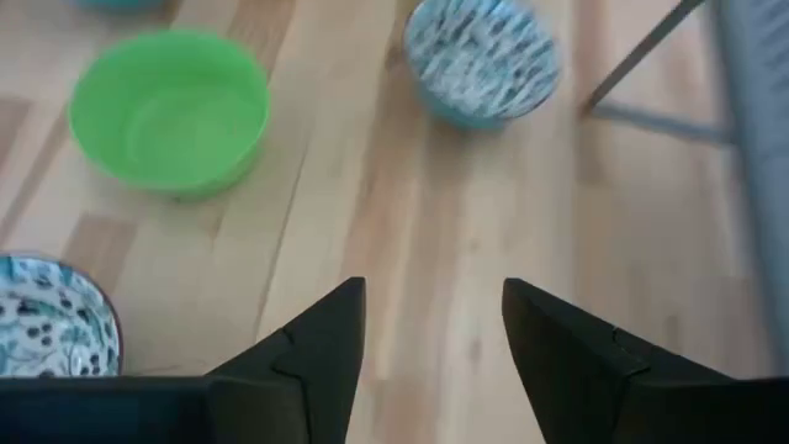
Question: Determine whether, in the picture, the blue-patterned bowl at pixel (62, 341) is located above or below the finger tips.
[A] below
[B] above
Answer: [A]

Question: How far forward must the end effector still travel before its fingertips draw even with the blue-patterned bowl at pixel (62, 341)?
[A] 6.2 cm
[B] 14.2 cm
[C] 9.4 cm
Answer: [C]

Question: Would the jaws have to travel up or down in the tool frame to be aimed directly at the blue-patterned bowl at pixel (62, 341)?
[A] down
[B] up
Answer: [A]

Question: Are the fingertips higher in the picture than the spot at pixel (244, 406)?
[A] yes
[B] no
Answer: [A]

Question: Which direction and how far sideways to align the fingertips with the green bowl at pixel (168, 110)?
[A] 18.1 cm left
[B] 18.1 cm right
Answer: [A]

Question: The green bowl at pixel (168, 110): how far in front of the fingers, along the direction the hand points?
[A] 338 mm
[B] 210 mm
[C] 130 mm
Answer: [B]

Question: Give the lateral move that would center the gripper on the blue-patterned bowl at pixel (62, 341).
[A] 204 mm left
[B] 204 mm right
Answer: [A]

